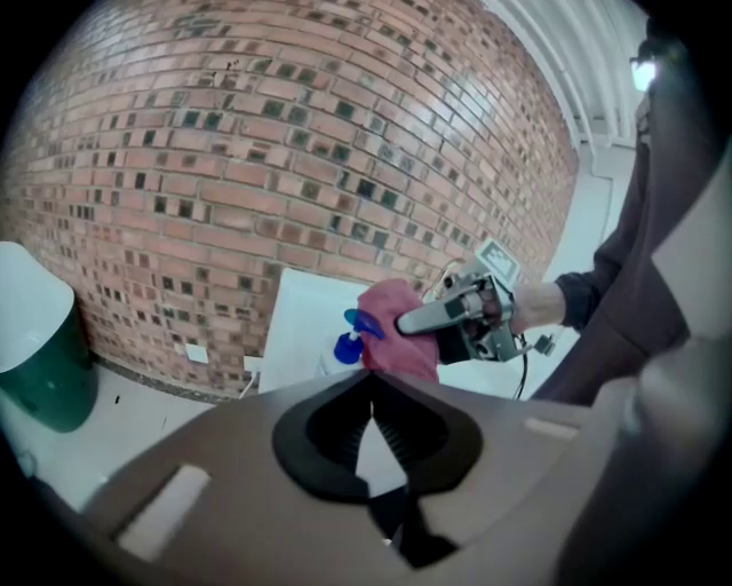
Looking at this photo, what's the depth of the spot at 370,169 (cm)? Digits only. 42.9
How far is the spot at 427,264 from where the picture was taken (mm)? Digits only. 655
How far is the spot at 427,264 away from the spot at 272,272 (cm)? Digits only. 54.8
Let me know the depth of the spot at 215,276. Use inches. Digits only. 16.3
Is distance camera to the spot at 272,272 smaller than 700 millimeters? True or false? True.
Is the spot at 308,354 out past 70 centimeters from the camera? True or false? False.
